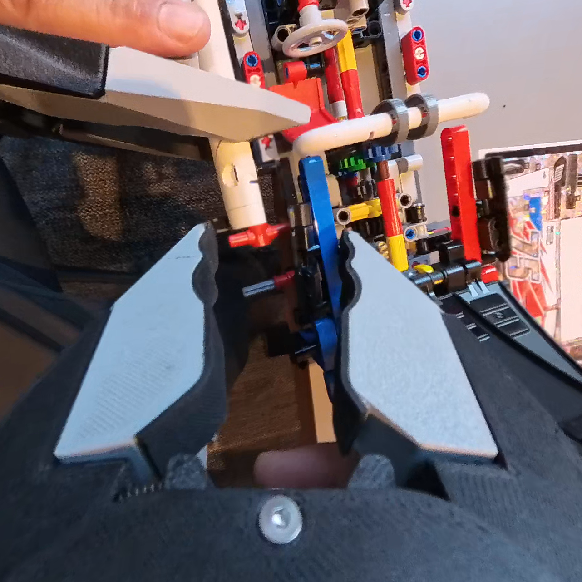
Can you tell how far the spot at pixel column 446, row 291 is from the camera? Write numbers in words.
One hundred fifty-five millimetres.

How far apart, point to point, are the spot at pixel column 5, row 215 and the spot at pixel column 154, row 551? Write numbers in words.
Four hundred twelve millimetres.

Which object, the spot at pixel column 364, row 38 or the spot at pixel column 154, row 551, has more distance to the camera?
The spot at pixel column 364, row 38.

